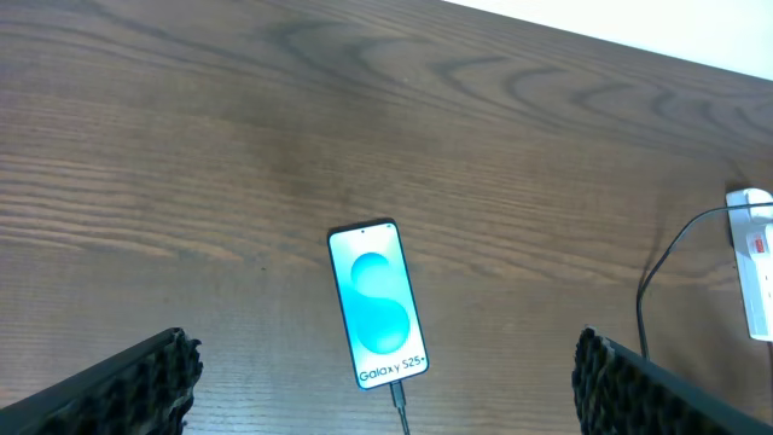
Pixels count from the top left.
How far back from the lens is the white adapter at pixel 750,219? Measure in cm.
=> About 53.0cm.
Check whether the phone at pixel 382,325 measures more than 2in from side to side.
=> Yes.
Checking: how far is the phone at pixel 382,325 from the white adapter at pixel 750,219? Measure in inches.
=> About 20.8in.
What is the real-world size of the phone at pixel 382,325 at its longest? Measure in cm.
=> About 16.0cm.
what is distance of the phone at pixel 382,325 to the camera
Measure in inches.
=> About 15.5in.
